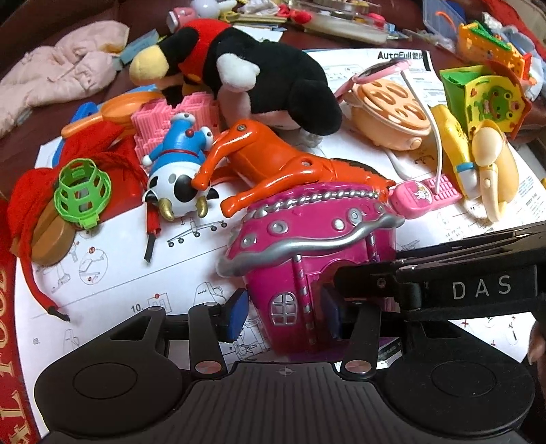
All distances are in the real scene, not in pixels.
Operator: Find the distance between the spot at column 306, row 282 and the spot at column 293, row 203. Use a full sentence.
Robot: The estimated distance from the spot at column 293, row 203 to the spot at column 306, row 282 is 44 mm.
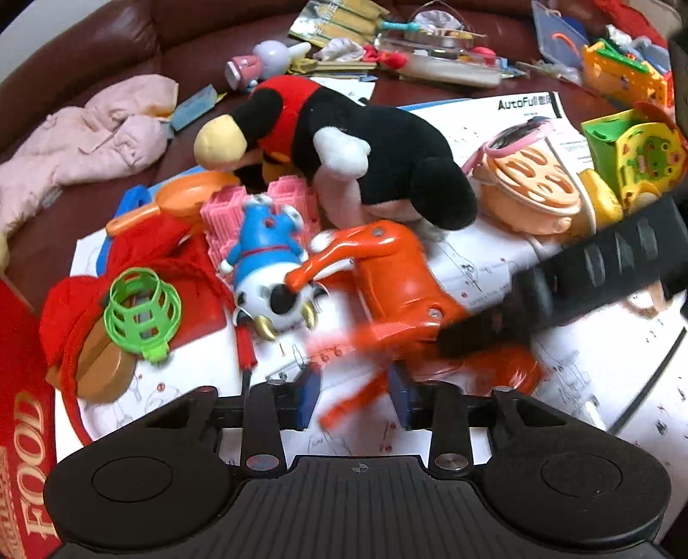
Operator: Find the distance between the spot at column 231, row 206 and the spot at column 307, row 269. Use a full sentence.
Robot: The estimated distance from the spot at column 307, row 269 to the spot at column 231, row 206 is 90 mm.
